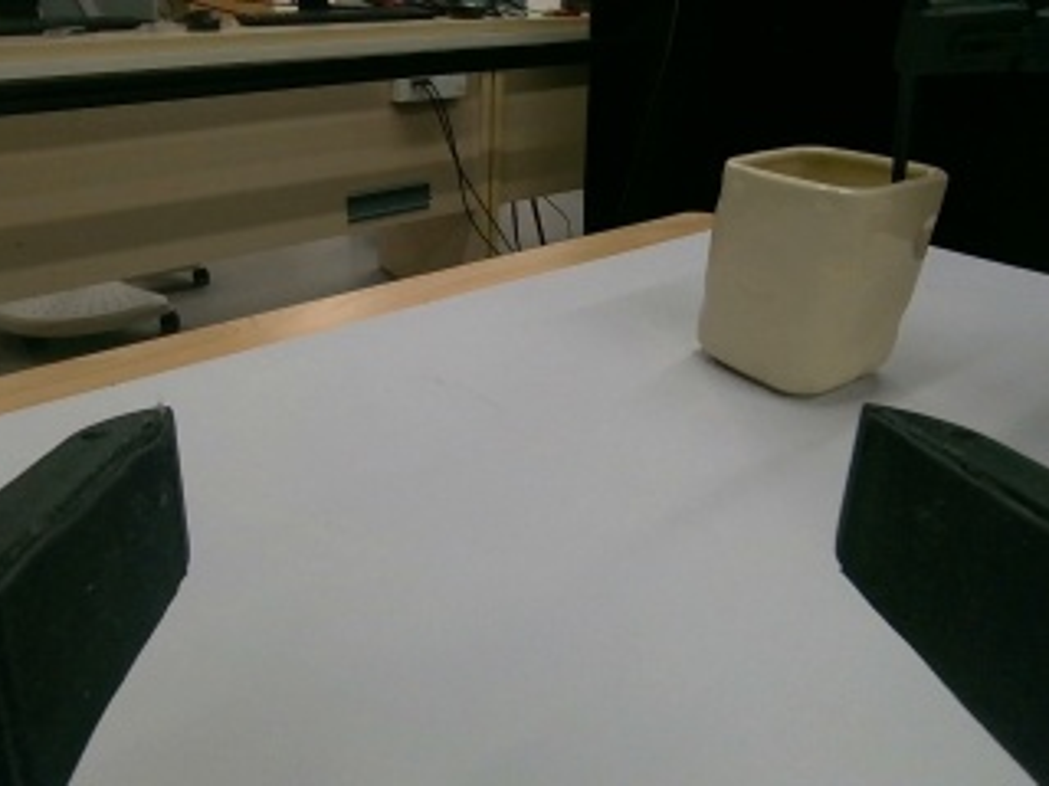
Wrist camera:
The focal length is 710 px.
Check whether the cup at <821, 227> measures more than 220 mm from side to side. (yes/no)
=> No.
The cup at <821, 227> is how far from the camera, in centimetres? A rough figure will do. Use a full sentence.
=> From the viewpoint of this photo, the cup at <821, 227> is 31 cm away.
